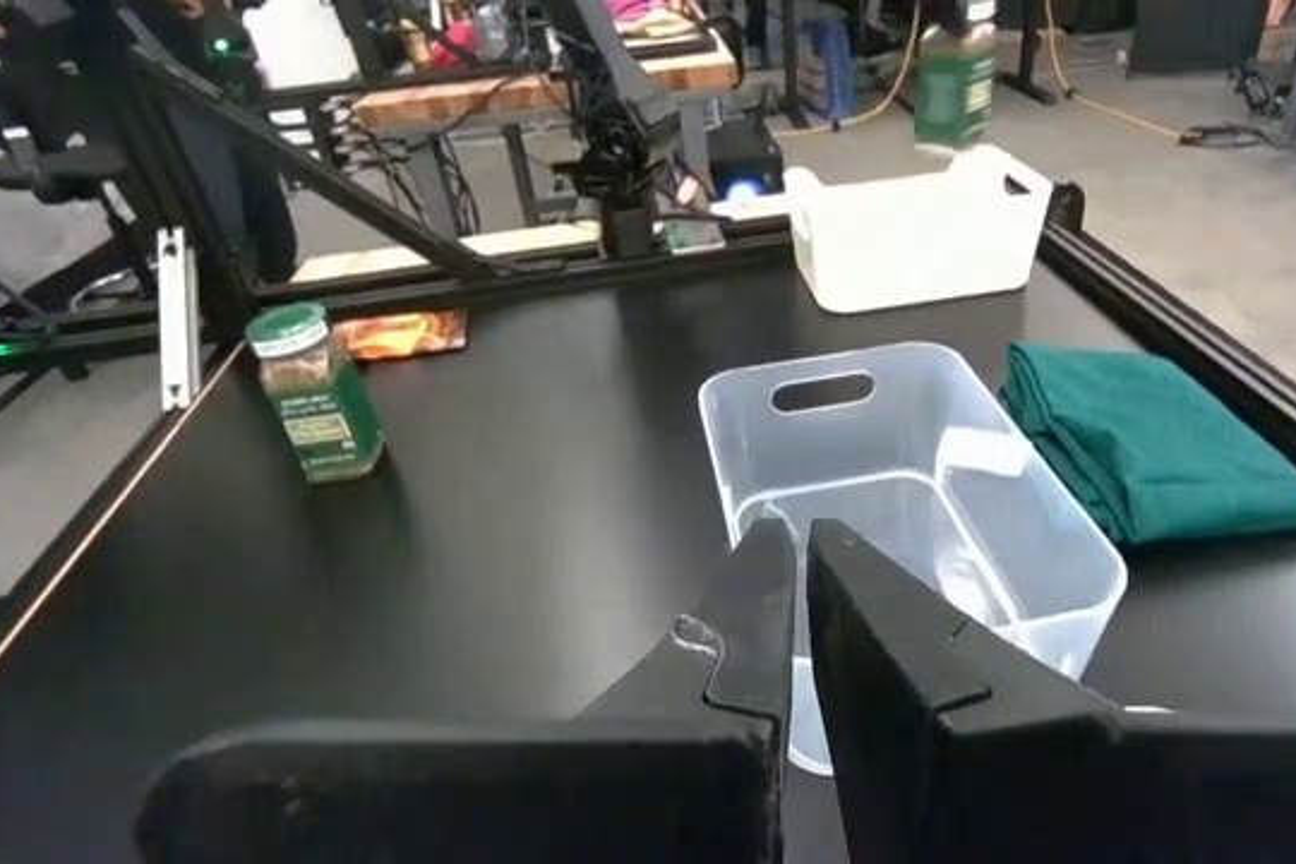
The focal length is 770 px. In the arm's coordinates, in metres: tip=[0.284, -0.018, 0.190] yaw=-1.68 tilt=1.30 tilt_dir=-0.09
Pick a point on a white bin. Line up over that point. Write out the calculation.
White bin: pixel (903, 459)
Spot straight below the gripper: below the image
Error right in the image ≈ 0.074 m
Error up in the image ≈ 0.296 m
Image right, in the arm's axes = (cos(yaw), sin(yaw)) = (cos(-1.68), sin(-1.68)) = (-0.109, -0.994)
Image up, in the arm's axes = (-sin(yaw), cos(yaw)) = (0.994, -0.109)
Move = error right × image right + error up × image up = 0.074 × (-0.109, -0.994) + 0.296 × (0.994, -0.109) = (0.286, -0.106) m
Goal = tip + move = (0.284, -0.018) + (0.286, -0.106) = (0.570, -0.124) m
Distance to move = √(0.286² + (-0.106)²) = 0.305 m
Already lined up (within 0.02 m)? 0.305 ≥ 0.02, so no
